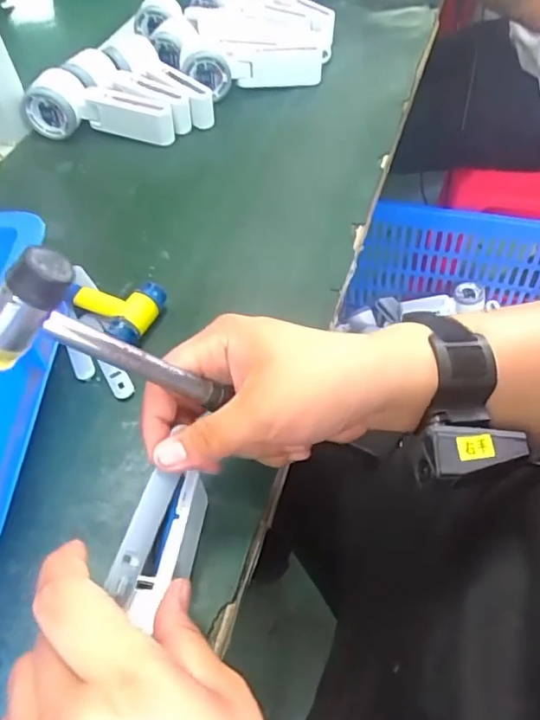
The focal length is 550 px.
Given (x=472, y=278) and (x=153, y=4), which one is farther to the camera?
(x=472, y=278)

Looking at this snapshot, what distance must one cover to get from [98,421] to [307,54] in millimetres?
509

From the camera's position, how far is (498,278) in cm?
110.6

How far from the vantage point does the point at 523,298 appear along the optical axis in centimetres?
113.7

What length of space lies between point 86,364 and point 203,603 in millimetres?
204

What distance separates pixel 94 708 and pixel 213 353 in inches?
6.55

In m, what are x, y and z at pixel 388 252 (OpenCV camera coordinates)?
(0.244, -0.222, 1.144)

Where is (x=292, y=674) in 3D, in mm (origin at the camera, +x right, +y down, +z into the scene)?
(42, 578, 1018)

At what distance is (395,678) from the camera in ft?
1.139

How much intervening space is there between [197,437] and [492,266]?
0.959 meters

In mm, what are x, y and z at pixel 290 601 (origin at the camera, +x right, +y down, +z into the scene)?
(39, 465, 1069)

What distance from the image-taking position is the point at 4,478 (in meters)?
0.354

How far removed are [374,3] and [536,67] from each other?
270 millimetres

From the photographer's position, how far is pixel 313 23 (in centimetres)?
70.5

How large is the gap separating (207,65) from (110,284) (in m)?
0.312

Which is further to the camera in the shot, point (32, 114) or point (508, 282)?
point (508, 282)

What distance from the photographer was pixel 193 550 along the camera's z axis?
306 millimetres

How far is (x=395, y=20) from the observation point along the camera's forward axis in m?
0.775

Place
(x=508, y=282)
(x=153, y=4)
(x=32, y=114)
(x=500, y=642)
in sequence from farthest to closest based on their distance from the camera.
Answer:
(x=508, y=282)
(x=153, y=4)
(x=32, y=114)
(x=500, y=642)

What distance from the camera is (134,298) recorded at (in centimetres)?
43.8

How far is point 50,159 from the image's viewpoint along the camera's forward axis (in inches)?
24.19

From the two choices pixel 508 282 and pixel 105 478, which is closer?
pixel 105 478

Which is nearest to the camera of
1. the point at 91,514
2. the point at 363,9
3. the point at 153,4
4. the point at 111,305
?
the point at 91,514
